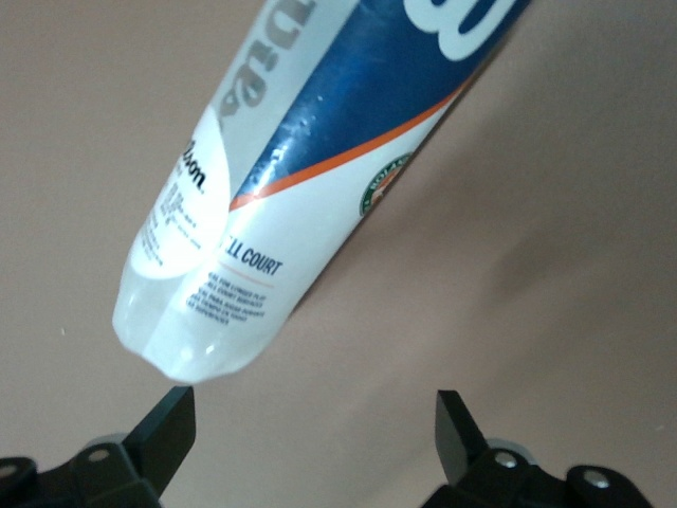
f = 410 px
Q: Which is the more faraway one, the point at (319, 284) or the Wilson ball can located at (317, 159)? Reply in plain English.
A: Farther: the point at (319, 284)
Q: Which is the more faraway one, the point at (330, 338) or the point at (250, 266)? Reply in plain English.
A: Farther: the point at (330, 338)
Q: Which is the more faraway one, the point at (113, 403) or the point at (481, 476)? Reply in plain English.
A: Farther: the point at (113, 403)
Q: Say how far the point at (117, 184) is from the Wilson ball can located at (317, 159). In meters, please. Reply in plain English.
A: 0.148 meters
